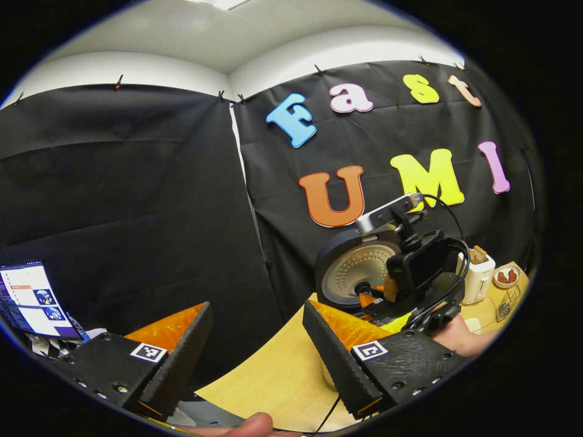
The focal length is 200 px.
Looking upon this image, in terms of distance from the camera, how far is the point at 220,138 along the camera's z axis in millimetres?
877

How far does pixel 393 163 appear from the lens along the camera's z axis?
0.738 meters

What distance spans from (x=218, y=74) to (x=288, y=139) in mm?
1380

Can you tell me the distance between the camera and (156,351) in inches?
2.12

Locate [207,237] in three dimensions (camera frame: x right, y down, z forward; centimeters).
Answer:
(-35.3, 9.3, 76.1)

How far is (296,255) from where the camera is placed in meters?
0.943

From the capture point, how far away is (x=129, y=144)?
0.505m

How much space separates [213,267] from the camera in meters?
0.760

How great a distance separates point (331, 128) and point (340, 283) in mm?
805

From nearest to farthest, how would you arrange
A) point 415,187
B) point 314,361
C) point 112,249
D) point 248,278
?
point 314,361, point 112,249, point 415,187, point 248,278

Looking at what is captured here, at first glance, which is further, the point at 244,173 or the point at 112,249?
the point at 244,173

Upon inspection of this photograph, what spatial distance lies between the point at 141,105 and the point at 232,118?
55.7 cm

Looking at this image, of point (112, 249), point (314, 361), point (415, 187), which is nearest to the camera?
point (314, 361)

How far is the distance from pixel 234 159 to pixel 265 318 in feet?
3.254

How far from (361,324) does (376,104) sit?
40.40 inches

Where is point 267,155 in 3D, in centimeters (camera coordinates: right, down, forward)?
(-11.7, -37.3, 96.1)

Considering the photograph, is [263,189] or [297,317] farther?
[263,189]

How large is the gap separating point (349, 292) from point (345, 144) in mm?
734

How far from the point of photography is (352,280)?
14.75 inches

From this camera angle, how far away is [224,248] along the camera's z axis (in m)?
0.821

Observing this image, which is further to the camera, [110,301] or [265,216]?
[265,216]

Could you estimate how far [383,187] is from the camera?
77.0 centimetres

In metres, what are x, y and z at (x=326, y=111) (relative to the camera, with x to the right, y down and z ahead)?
(0.199, -0.610, 0.835)
